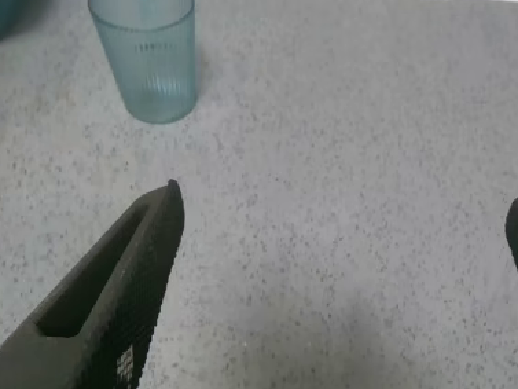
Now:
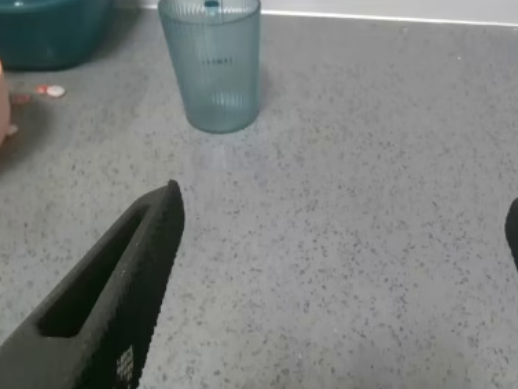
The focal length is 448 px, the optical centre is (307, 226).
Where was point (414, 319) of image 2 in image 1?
[340, 306]
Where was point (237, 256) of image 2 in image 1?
[185, 254]
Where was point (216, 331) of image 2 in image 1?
[171, 328]
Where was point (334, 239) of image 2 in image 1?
[272, 234]
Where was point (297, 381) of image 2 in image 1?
[243, 367]
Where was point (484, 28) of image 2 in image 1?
out of view
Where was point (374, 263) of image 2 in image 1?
[307, 255]
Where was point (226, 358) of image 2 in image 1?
[181, 351]
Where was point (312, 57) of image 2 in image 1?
[248, 30]
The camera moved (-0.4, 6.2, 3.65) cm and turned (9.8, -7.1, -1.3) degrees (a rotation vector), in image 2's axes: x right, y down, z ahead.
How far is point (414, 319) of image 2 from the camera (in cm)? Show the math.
Match in image 1: (340, 306)
Lens distortion: small
Without the rotation = (340, 306) rotated by (-9.8, 7.1, 1.3) degrees = (397, 392)
Disparity in y = 392 - 319 = 73 px
Pixels from centre = 392 - 226 = 166 px
Depth = (focal length × move down - pixels from centre × move ahead) / disparity = (448 × 6.2 - 166 × 3.65) / 73 = (2777.6 - 605.9) / 73 = 2171.7 / 73 = 29.7 cm
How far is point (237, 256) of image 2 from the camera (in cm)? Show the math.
Match in image 1: (185, 254)
Lens distortion: small
Without the rotation = (185, 254) rotated by (-9.8, 7.1, 1.3) degrees = (239, 329)
Disparity in y = 329 - 256 = 73 px
Pixels from centre = 329 - 226 = 103 px
Depth = (focal length × move down - pixels from centre × move ahead) / disparity = (448 × 6.2 - 103 × 3.65) / 73 = (2777.6 - 375.95) / 73 = 2401.65 / 73 = 32.9 cm
